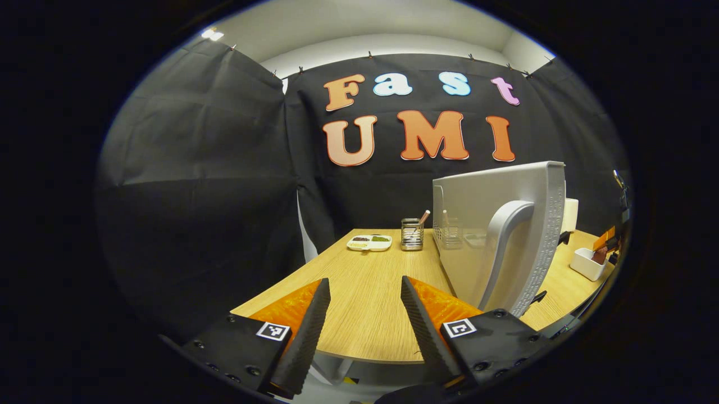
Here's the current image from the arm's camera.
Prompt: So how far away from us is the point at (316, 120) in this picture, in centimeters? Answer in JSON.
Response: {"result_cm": 98.6}

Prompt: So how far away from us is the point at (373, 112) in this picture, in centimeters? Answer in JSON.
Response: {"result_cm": 89.4}

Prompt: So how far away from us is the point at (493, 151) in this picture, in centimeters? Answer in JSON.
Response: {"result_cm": 73.4}

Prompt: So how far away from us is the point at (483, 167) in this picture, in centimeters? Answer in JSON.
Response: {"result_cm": 76.7}

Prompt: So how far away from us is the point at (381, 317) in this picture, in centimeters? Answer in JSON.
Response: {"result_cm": 23.9}

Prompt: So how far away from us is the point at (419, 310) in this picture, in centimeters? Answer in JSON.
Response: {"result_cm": 8.9}

